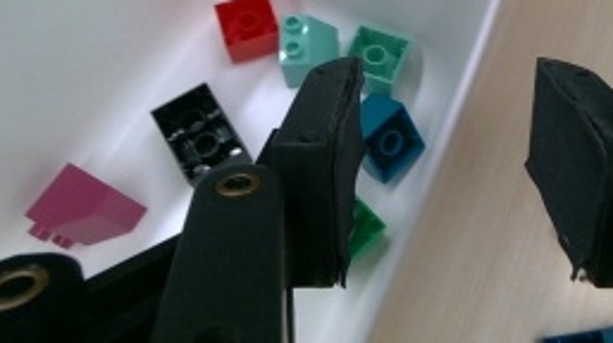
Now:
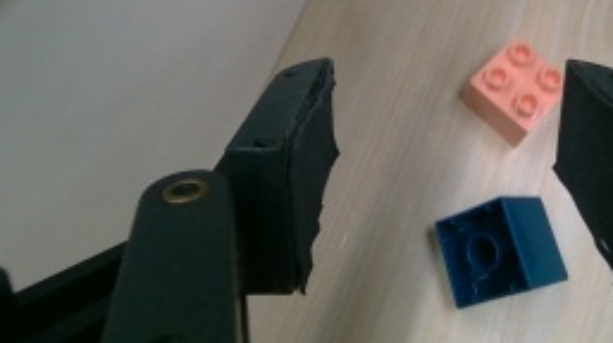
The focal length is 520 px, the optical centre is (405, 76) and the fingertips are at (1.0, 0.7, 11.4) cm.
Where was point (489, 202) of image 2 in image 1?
[591, 331]
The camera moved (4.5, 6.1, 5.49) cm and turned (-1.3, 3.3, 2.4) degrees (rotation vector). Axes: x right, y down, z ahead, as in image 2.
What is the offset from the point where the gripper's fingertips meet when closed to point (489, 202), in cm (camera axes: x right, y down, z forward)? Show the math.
Match in image 1: (591, 331)
Lens distortion: small
With the camera's turn undone = (591, 331) rotated by (1.3, -3.3, -2.4) degrees = (566, 305)
Disparity in y = 305 - 202 = 103 px
Pixels from centre = 305 - 76 = 229 px
Depth = (focal length × move down - pixels from centre × move ahead) / disparity = (520 × 6.1 - 229 × 5.49) / 103 = (3172 - 1257.21) / 103 = 1914.79 / 103 = 18.6 cm
Right of the camera = (x - centre x) × depth / focal length = (489 - 405) × 18.6 / 520 = 3.0 cm
Down from the camera = (y - centre y) × depth / focal length = (202 - 76) × 18.6 / 520 = 4.5 cm
Offset = (right, down, depth) - fingertips = (3.0, 4.5, 18.6) - (1.0, 0.7, 11.4) = (2.0, 3.8, 7.2) cm
Between the fingers? no
